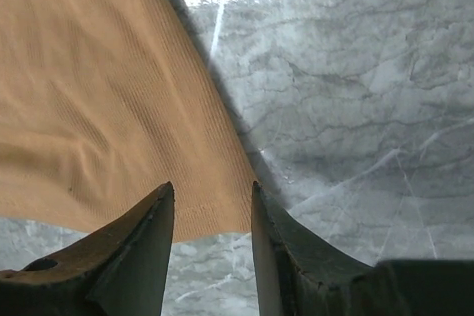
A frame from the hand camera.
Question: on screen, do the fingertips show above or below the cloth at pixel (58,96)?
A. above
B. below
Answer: B

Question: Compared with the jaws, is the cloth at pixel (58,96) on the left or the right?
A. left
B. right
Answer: A

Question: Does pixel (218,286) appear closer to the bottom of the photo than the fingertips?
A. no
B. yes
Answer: B

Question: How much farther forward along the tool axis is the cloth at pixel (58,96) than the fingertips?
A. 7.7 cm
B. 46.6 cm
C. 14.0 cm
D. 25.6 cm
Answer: A

